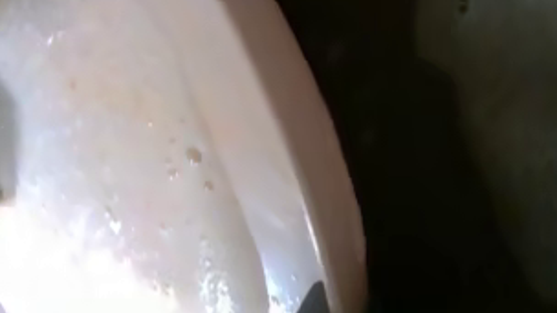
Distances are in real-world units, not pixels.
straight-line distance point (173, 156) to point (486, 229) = 6.2 centimeters
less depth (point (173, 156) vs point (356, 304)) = point (356, 304)
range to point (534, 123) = 7.3 centimeters
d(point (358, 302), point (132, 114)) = 6.4 centimeters
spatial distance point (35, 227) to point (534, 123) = 13.0 centimeters
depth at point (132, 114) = 12.3 centimeters
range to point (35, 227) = 16.1 centimeters
